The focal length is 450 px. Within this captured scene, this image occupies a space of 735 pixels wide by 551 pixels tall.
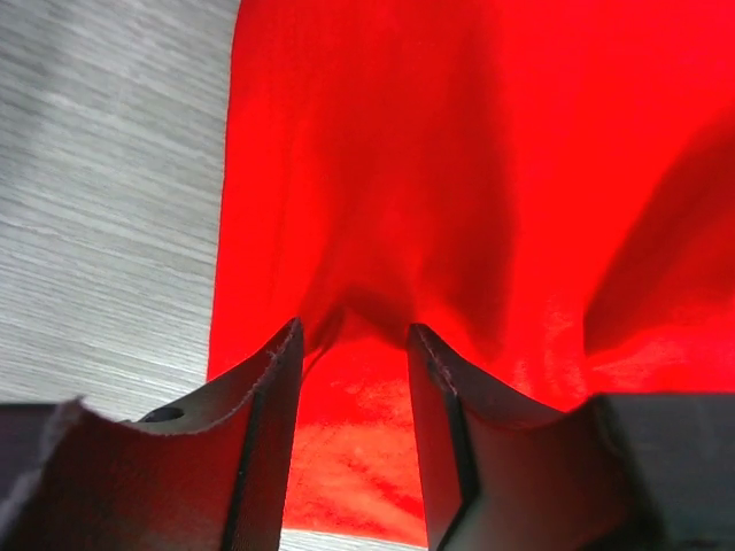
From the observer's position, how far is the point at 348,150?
0.129m

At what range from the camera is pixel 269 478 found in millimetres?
85

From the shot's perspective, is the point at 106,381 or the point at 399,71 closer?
the point at 399,71

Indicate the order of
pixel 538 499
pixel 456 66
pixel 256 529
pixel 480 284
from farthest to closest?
pixel 480 284 → pixel 456 66 → pixel 256 529 → pixel 538 499

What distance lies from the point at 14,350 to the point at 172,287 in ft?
0.200

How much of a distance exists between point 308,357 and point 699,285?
0.132m

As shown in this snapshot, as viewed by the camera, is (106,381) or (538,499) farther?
(106,381)

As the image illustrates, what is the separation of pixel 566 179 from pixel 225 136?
10.0 centimetres

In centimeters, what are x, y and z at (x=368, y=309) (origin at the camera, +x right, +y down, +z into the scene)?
(0.0, 1.0, 14.9)

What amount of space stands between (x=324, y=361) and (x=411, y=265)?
4.5cm

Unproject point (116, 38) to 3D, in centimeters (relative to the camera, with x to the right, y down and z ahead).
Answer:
(-6.4, -6.1, 11.3)

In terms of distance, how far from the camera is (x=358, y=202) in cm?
13.5

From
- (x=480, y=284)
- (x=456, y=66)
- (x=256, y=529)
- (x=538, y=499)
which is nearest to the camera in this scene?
(x=538, y=499)

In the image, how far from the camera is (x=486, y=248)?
14.2 centimetres

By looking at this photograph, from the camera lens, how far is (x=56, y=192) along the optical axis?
0.422 feet

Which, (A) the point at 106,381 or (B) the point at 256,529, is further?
(A) the point at 106,381

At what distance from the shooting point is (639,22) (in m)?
0.118

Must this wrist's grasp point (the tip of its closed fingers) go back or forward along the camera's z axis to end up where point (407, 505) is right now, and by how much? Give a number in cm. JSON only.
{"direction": "forward", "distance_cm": 4.3}

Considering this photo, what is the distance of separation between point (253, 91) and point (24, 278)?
9.4 centimetres

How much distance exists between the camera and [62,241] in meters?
0.136

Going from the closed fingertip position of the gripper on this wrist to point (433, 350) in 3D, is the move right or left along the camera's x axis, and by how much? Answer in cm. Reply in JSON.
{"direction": "right", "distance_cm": 2.0}

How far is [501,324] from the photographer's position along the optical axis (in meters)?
0.151

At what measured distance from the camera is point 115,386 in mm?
161

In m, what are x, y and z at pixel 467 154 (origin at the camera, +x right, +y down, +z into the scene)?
(0.029, -0.036, 0.131)

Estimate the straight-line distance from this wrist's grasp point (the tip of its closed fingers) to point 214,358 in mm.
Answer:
52

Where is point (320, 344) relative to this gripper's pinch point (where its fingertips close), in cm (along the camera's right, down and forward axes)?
(-1.3, 0.4, 0.4)

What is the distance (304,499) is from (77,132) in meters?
0.156
